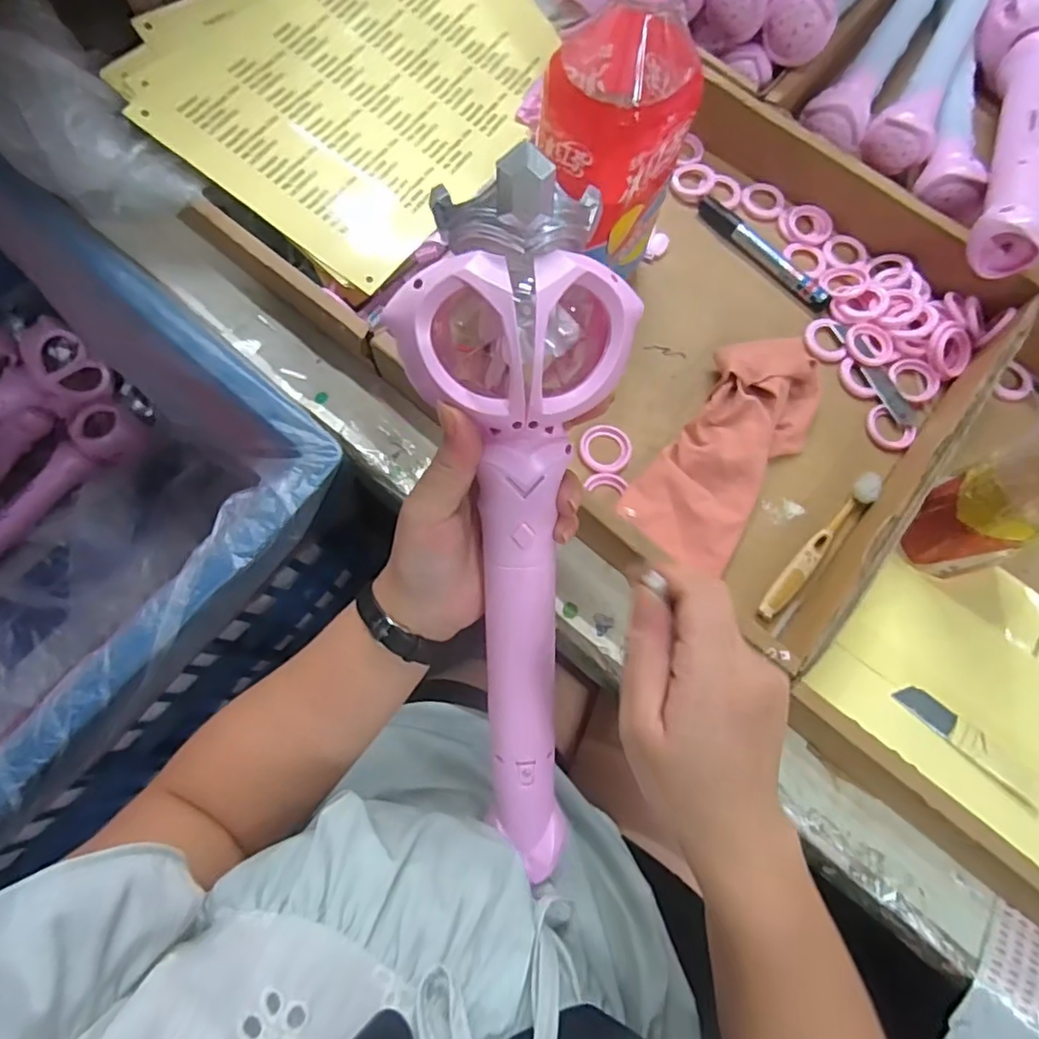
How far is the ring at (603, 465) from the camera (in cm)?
43.8
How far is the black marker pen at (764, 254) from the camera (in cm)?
49.9
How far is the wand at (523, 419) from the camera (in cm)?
29.6
